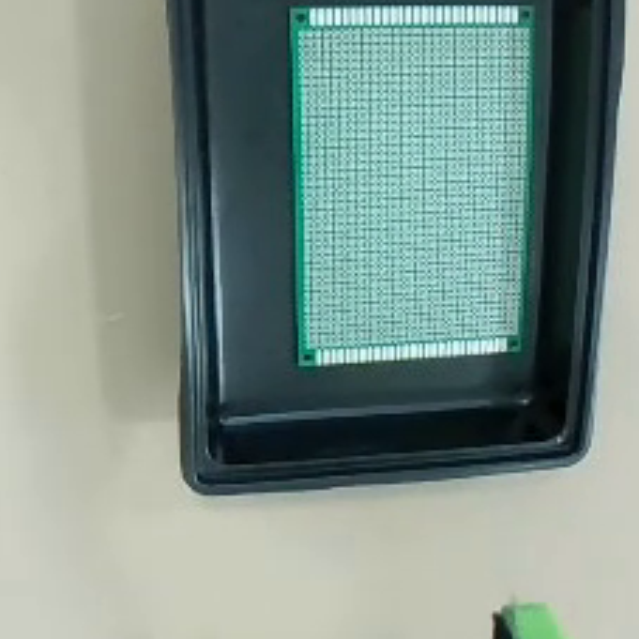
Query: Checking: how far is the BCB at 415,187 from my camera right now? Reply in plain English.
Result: Along the camera's viewing axis, the BCB at 415,187 is 32.5 centimetres out.
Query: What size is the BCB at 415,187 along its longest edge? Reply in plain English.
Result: Based on the photo, the length of the BCB at 415,187 is estimated at 11.8 centimetres.
